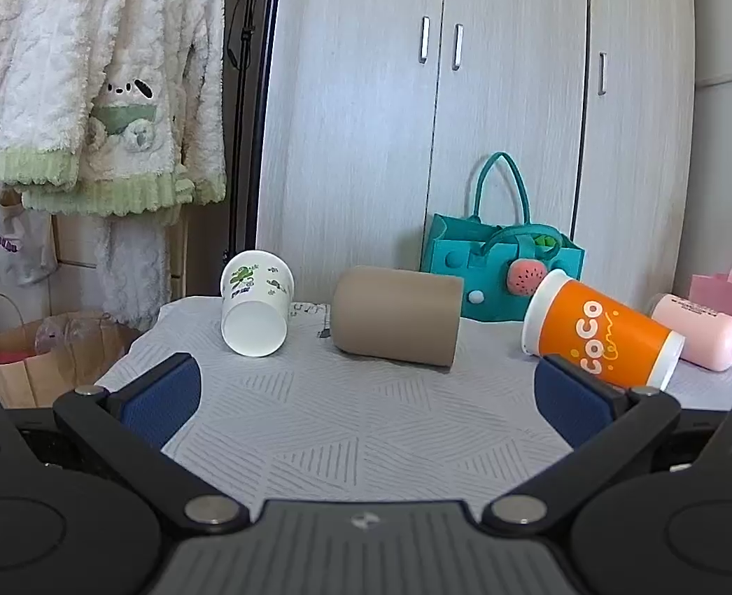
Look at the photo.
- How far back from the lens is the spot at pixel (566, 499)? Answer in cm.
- 6.4 centimetres.
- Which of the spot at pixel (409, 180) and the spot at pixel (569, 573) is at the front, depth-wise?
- The spot at pixel (569, 573).
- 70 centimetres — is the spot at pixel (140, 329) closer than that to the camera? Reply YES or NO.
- NO.
